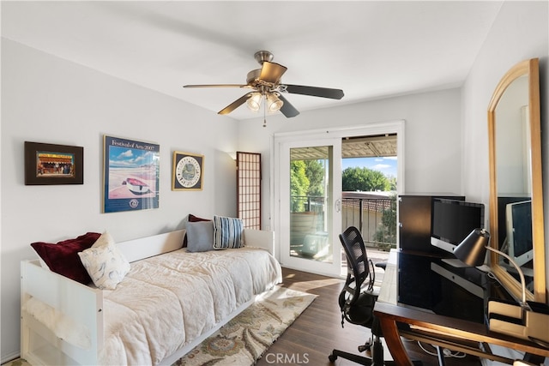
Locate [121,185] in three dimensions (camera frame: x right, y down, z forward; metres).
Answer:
(-1.69, 0.03, 2.69)

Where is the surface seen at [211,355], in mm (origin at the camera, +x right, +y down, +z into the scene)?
(-518, 1417, 2004)

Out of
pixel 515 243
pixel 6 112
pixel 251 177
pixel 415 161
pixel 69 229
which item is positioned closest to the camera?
pixel 515 243

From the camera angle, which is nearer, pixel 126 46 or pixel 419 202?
pixel 126 46

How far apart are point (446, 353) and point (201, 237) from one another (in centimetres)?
262

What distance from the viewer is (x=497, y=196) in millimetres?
1597

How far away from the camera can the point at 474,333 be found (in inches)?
37.2

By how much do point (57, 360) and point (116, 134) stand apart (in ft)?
6.64

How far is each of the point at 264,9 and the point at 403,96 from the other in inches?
94.3

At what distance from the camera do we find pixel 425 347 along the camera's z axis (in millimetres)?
2008

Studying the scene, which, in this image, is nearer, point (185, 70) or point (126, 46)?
point (126, 46)

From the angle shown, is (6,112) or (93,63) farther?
(93,63)

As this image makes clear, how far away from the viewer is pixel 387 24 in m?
1.76

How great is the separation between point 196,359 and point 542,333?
2114mm

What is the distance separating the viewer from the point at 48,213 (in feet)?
7.03

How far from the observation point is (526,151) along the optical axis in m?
1.17

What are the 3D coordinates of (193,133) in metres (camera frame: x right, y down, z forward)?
(-1.20, -0.73, 3.60)

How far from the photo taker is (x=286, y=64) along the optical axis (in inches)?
92.5

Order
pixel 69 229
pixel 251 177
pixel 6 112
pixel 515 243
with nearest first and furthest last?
pixel 515 243, pixel 6 112, pixel 69 229, pixel 251 177

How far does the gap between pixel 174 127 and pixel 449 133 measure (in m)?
3.50

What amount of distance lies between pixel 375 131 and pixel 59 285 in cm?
363

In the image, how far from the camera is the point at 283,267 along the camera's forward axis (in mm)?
4129

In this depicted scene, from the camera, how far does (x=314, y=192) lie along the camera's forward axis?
393 cm
